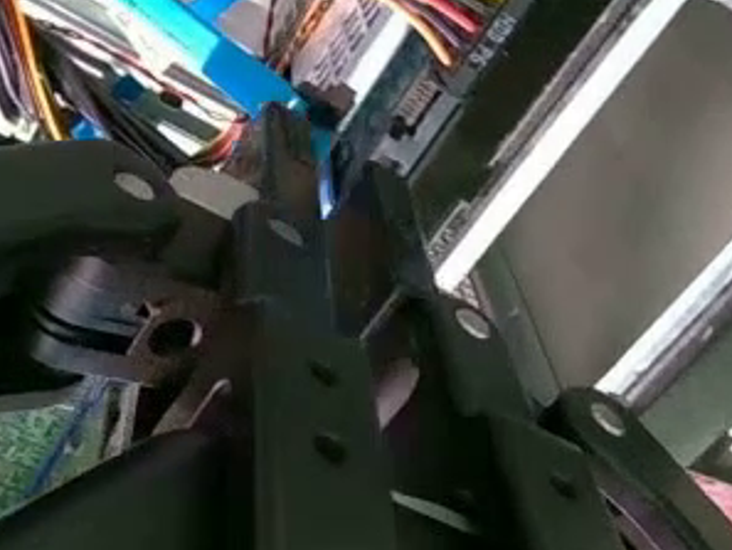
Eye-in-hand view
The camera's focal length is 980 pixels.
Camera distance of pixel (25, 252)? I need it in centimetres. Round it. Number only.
10
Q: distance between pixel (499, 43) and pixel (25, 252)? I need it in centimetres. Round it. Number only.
11
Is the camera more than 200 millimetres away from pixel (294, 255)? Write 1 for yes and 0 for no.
0
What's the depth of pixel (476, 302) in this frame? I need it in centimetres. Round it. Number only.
31
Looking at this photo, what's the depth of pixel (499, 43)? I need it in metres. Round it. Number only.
0.18
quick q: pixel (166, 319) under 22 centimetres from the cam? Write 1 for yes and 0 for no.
1
